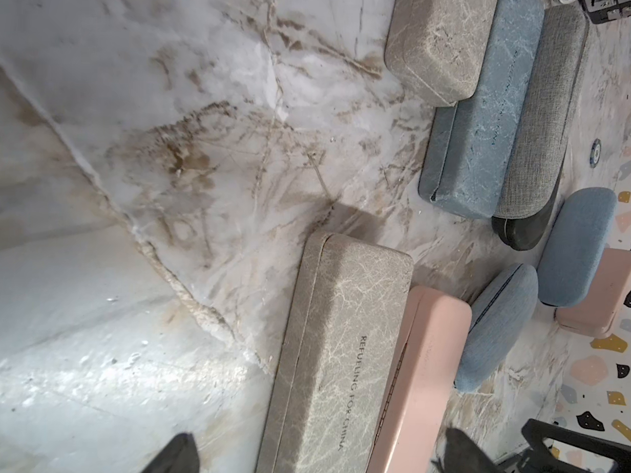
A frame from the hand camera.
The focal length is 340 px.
The image puts the spot at column 96, row 223 at a depth of 138 mm.
The distance from the spot at column 96, row 223 to the spot at column 426, row 88 is 205 mm.
The depth of the spot at column 453, row 307 minus the depth of the spot at column 270, row 71 comes out to 91 mm.
The estimated depth of the spot at column 144, row 209 from the camera is 147 mm.
Comparing the spot at column 426, row 88 with the spot at column 603, row 74, the object at greater depth is the spot at column 603, row 74.
The spot at column 257, row 27 appears at a camera distance of 168 mm.
The estimated distance from the spot at column 603, row 74 to the spot at column 257, row 27 is 566 mm.
The segment joining the spot at column 270, row 71 and the spot at column 144, row 209 has a length of 87 mm.
